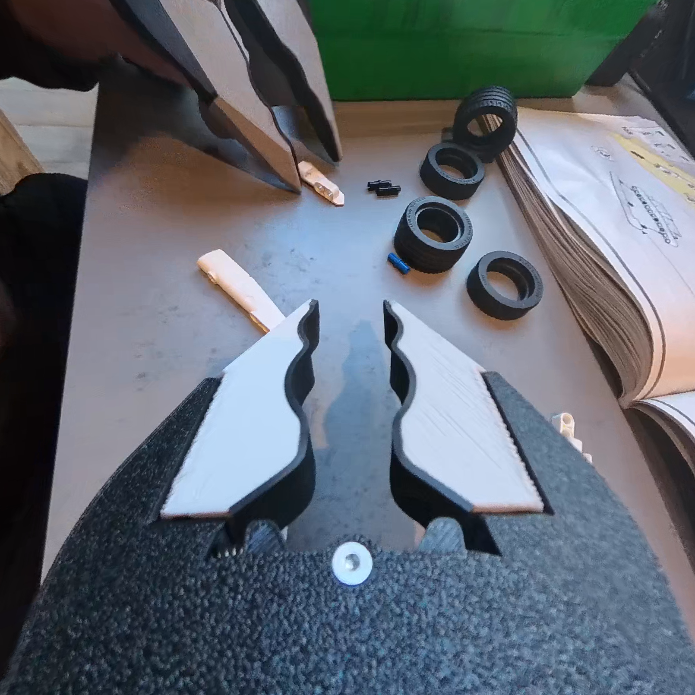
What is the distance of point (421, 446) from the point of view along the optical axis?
0.246 ft

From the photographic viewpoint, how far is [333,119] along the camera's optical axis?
0.211m

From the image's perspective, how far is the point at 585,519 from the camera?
61mm

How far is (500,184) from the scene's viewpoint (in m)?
0.258

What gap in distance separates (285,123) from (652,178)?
0.907 ft

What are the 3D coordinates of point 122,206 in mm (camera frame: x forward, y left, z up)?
(196, 126, 79)

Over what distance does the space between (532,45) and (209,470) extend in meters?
0.368

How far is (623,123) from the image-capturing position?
31.7 cm

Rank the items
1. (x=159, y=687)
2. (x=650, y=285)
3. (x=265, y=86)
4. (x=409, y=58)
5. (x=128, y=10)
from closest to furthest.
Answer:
(x=159, y=687) < (x=128, y=10) < (x=650, y=285) < (x=265, y=86) < (x=409, y=58)

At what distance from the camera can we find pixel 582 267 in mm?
208

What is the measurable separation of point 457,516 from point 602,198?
0.255m

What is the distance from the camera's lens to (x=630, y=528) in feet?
0.197

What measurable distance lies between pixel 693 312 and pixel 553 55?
0.242 meters

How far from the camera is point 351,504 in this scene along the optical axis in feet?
0.503

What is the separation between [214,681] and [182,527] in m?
0.025

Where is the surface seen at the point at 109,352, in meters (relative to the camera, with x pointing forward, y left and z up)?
(0.163, 0.109, -0.002)

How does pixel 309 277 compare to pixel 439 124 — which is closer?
pixel 309 277

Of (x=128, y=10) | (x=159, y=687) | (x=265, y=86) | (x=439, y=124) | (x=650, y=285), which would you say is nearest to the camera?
(x=159, y=687)

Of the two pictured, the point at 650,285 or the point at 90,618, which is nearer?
the point at 90,618

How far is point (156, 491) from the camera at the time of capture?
6.7 centimetres

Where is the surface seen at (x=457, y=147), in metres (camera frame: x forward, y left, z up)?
(0.246, -0.080, 0.144)

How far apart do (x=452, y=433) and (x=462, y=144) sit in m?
0.257

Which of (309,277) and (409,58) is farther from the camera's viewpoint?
(409,58)
